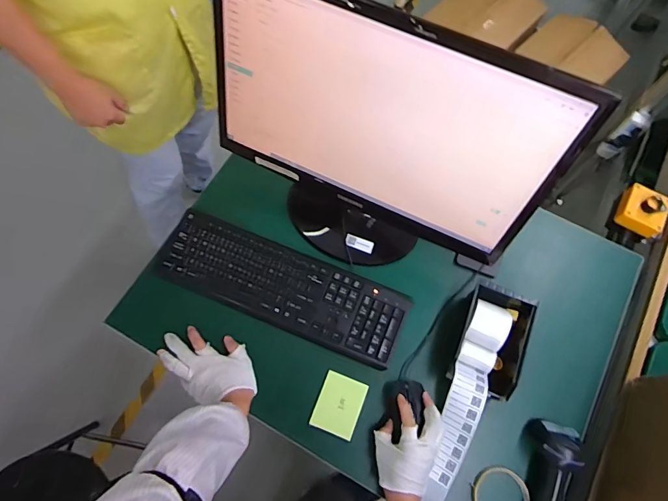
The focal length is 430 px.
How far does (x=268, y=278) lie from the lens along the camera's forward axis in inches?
30.56

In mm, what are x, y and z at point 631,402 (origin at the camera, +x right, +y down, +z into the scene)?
(464, 237, 672)

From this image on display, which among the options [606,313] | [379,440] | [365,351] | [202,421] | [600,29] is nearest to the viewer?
[202,421]

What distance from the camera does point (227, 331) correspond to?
2.464 ft

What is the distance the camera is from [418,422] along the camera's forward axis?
671 mm

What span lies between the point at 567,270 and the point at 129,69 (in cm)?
100.6

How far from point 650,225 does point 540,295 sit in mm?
240

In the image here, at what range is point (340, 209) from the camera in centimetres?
81.7

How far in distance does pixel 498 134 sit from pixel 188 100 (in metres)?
0.772

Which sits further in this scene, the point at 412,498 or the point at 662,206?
the point at 662,206

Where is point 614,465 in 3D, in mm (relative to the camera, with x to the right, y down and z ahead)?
(414, 318, 636)

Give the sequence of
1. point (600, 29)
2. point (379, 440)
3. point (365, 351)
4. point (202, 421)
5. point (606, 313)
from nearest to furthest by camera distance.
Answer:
point (202, 421)
point (379, 440)
point (365, 351)
point (606, 313)
point (600, 29)

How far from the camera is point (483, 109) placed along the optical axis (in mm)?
586

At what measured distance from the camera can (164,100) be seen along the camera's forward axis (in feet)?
3.237

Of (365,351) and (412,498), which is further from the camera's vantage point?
(365,351)

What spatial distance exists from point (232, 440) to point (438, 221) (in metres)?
0.452

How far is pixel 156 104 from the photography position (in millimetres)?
974

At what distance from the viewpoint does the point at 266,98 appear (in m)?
0.675

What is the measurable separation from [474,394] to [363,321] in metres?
0.212

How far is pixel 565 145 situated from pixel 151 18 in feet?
2.499

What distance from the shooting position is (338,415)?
2.330 feet

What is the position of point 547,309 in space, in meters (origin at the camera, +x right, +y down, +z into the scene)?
(0.446, 0.123, 0.900)

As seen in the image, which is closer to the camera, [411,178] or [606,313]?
[411,178]
